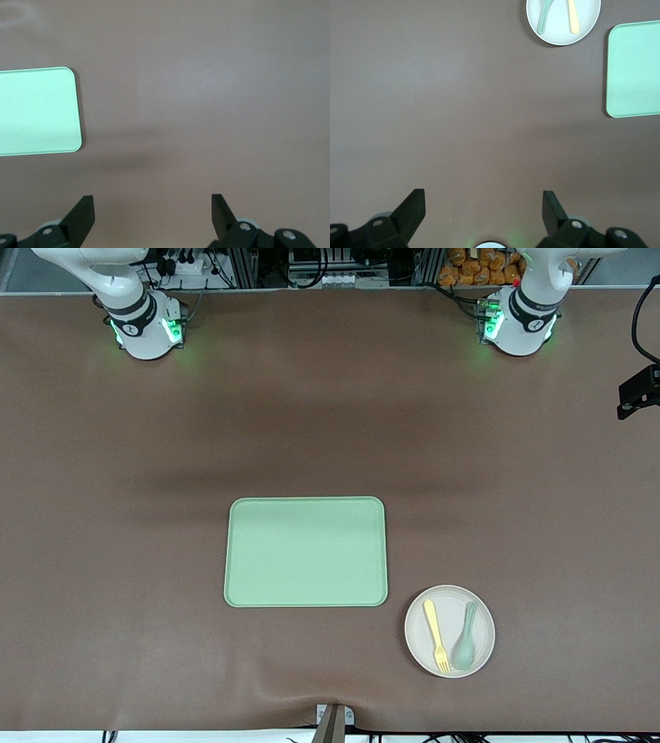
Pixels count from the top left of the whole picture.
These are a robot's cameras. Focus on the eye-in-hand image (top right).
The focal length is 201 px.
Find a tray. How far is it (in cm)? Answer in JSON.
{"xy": [634, 67], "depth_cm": 58.3}
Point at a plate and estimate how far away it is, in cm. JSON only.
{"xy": [557, 26], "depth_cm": 56.1}
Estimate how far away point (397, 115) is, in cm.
61.7
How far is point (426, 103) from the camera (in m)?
0.609
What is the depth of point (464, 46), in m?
0.575
